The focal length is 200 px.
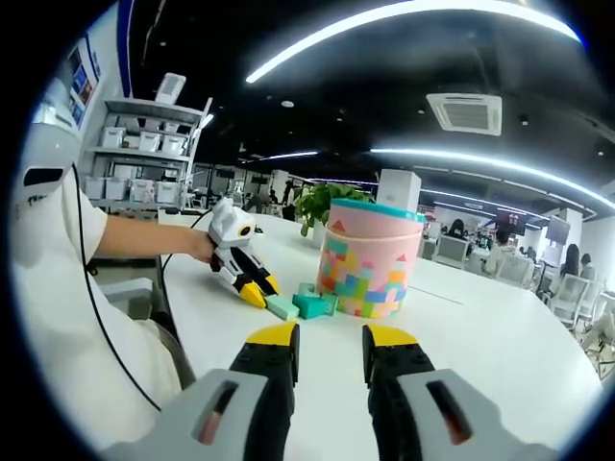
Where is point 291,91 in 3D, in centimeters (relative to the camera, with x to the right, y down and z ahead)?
(-50.1, -227.9, 260.8)

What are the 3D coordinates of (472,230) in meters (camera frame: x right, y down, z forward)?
(4.291, -0.124, 4.657)

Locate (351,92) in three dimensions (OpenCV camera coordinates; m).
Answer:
(0.411, -2.072, 2.402)

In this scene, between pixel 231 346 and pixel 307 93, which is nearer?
pixel 231 346

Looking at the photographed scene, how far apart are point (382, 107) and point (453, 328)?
3.19 meters

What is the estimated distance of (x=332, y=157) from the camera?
531.7 cm

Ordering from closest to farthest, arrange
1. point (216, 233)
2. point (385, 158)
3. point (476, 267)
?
point (216, 233) → point (476, 267) → point (385, 158)

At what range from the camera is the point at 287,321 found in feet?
0.96

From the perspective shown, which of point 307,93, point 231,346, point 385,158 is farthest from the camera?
point 385,158

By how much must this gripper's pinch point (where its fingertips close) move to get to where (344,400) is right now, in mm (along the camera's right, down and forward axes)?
(10, 113, 24)

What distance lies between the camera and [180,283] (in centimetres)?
31.0

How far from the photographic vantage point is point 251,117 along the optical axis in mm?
3641

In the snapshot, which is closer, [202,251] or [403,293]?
[202,251]

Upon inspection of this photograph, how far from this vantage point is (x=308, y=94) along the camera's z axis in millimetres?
2643

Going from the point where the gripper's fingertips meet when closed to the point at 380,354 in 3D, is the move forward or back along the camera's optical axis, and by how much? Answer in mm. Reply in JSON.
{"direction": "back", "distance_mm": 50}

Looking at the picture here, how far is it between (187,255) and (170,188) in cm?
202.6

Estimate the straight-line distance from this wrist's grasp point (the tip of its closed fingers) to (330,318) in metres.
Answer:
0.22

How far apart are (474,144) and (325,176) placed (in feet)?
12.73

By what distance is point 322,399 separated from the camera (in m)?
0.15

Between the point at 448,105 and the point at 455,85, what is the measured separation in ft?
0.95

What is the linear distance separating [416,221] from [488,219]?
6.16 metres

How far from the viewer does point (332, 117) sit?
3286 millimetres

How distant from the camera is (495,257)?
180.2cm

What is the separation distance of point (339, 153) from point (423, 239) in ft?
10.73

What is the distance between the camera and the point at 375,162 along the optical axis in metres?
5.19

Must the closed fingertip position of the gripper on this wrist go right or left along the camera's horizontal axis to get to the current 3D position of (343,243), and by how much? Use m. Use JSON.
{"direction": "right", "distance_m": 0.025}

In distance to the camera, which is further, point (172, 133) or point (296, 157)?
point (296, 157)
